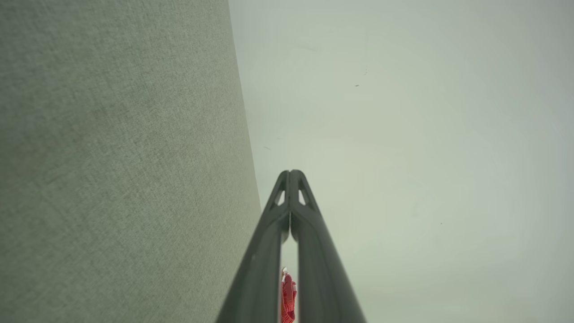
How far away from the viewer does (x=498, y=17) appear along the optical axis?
1.179ft

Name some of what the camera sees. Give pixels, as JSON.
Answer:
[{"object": "red garment", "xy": [288, 296]}]

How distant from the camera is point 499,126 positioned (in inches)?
17.20
